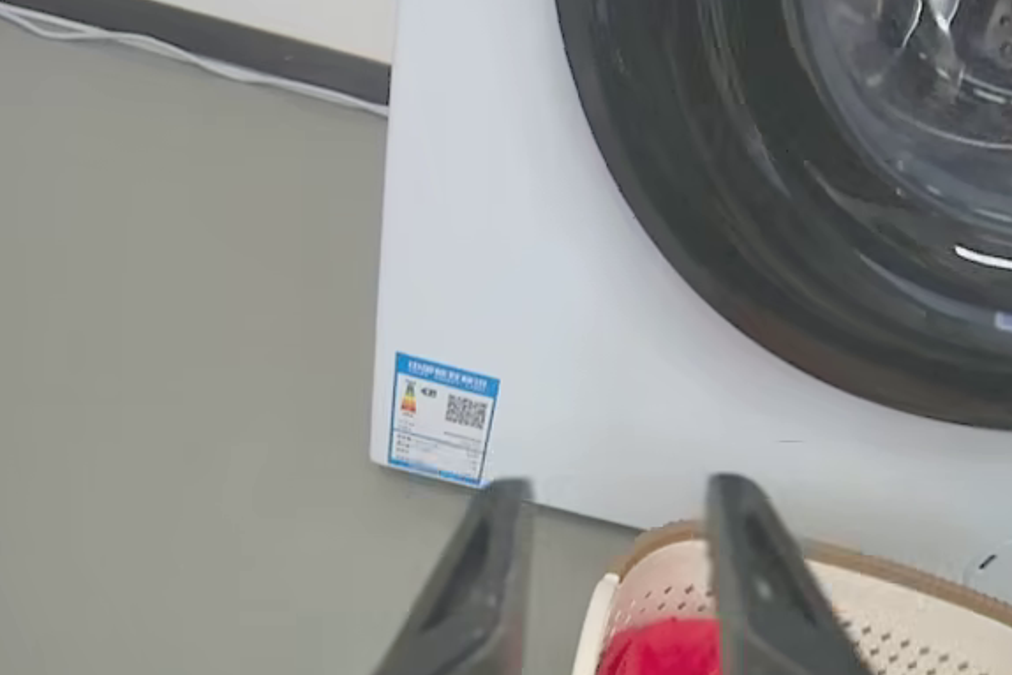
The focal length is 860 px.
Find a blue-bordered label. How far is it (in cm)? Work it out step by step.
Location: (443, 397)
Edges: (391, 410), (491, 430)
Span in the image = √((491 − 391)² + (430 − 410)²) = 102 px
Physical span ≈ 7.5 cm
Depth = focal length × physical span ÷ span in the image = 860 × 7.5 ÷ 102 = 63.2 cm
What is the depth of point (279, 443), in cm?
65.8
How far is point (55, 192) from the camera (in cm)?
78.2
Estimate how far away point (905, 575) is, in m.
0.494
